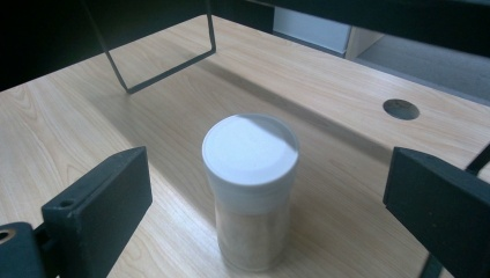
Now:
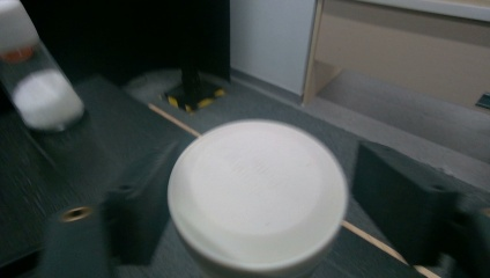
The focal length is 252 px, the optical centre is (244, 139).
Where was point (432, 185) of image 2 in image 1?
on the gripper
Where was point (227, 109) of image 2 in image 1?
hidden
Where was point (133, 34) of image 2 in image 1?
out of view
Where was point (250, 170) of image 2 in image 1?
moved
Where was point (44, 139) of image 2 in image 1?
out of view
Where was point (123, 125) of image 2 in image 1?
out of view
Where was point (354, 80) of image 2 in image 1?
[398, 43]
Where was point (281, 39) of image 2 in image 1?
out of view
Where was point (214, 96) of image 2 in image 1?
hidden
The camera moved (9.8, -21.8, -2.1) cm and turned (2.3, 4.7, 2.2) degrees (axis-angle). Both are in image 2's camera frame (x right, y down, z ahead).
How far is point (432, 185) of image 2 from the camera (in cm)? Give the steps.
Match in image 1: it moves with the camera, so can't triangulate
Depth by eye: about 6.7 cm
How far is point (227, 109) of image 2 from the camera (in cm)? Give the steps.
Match in image 1: hidden, so can't triangulate
Depth by eye: about 171.3 cm
